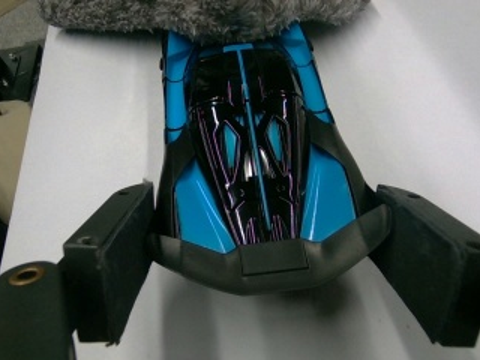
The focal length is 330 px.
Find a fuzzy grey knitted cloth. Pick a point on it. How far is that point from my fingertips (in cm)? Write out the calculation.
Where the fingertips would meet: pixel (256, 199), depth ≈ 11.2 cm
Fuzzy grey knitted cloth: pixel (210, 20), depth ≈ 12.3 cm
Forward = object depth − fingertip depth = 12.3 − 11.2 = 1.1 cm
Right of the fingertips ≈ -1.6 cm
Down from the fingertips ≈ -6.7 cm
Total distance = √(forward² + right² + down²) = √(1.1² + (-1.6)² + (-6.7)²) = 7.0 cm
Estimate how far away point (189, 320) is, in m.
0.108
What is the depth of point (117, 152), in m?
0.146
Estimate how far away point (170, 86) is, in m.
0.114
